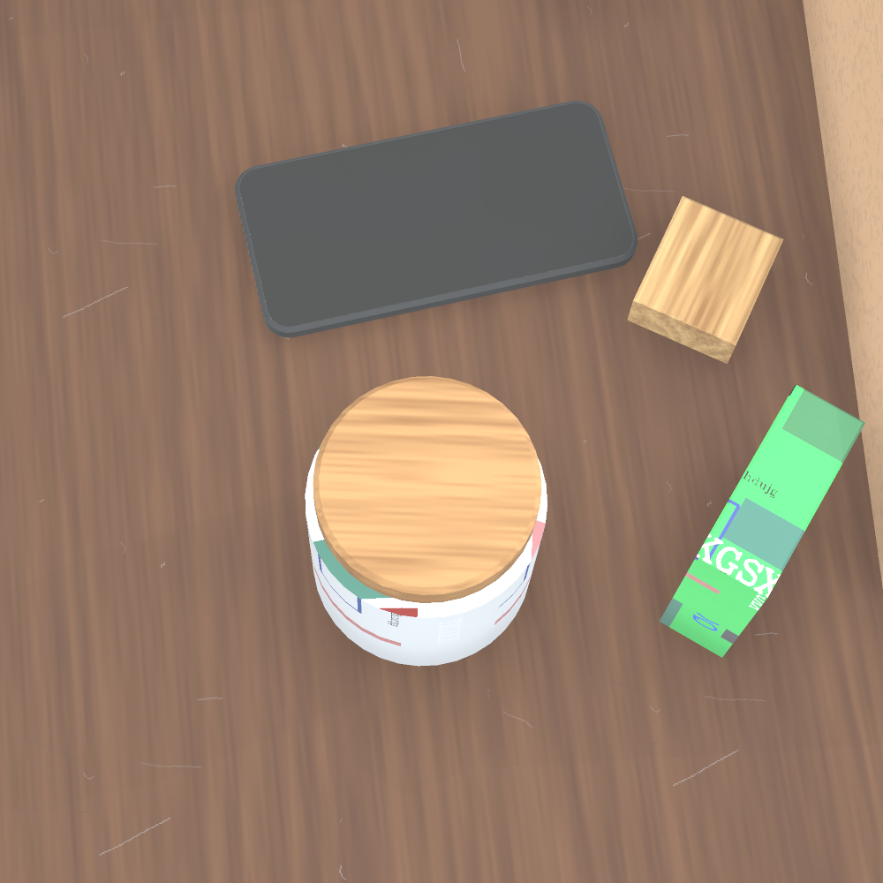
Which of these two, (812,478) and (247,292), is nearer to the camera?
(812,478)

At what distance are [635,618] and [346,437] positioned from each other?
5.95 inches

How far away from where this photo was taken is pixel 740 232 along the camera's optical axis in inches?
29.92

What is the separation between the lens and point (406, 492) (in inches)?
25.22

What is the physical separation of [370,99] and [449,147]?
41 millimetres

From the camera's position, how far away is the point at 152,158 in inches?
31.03

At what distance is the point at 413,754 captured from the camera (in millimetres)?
716

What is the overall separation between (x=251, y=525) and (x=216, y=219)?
0.416 ft

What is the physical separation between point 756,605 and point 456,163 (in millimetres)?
229

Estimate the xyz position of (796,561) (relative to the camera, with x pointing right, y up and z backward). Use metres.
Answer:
(0.133, -0.045, -0.743)

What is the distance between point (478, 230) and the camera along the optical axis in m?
0.773

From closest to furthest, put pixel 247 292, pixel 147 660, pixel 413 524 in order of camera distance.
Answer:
pixel 413 524, pixel 147 660, pixel 247 292

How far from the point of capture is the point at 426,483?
2.106 ft

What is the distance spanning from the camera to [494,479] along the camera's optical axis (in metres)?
0.643

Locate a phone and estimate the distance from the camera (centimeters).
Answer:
(433, 218), 77.4 centimeters

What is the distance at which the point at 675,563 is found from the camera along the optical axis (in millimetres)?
741

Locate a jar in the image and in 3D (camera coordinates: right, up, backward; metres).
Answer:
(425, 519), at (-0.005, -0.025, -0.638)

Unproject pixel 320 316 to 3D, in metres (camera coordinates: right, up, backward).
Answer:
(-0.046, 0.048, -0.760)
